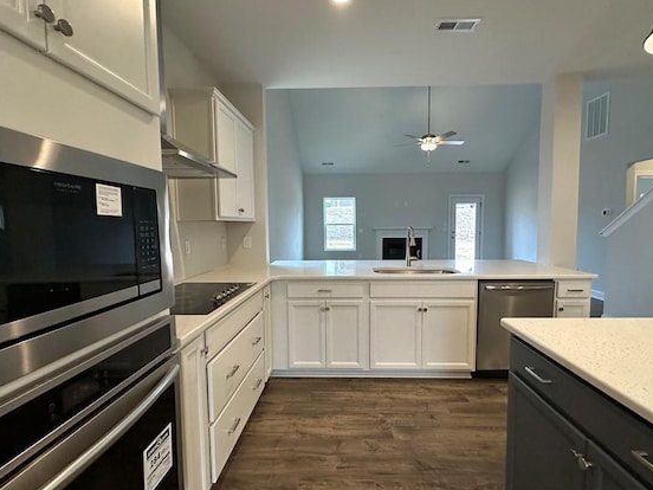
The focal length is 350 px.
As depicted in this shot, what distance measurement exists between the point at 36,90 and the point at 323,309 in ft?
7.74

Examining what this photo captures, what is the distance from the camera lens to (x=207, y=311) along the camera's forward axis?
5.34 ft

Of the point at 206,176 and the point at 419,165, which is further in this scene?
the point at 419,165

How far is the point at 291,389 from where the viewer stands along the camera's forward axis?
278 cm

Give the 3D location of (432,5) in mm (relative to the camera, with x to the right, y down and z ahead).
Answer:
(657, -1480, 2162)

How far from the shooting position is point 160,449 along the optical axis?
3.69 ft

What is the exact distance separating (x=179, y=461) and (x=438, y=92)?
686 cm

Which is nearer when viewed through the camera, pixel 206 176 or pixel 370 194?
pixel 206 176

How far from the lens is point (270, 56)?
111 inches

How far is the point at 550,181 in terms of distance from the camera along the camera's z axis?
3.24m

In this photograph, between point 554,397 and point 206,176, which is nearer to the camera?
point 554,397

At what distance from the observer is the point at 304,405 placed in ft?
8.32

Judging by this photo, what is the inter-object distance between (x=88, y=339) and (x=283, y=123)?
6.41 meters

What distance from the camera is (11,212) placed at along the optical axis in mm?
640

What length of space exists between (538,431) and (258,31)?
2765 mm

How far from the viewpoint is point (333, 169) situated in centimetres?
922

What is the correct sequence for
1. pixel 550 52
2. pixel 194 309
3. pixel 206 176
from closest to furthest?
pixel 194 309
pixel 206 176
pixel 550 52

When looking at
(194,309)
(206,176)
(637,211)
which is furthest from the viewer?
(637,211)

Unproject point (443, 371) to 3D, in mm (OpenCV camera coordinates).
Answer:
(970, 1044, 2896)

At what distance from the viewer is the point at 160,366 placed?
1.13 m

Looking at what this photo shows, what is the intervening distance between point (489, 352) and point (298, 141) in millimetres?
6391

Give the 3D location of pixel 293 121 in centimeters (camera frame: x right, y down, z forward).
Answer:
(-67, -259, 743)

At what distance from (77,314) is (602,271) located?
7265 mm
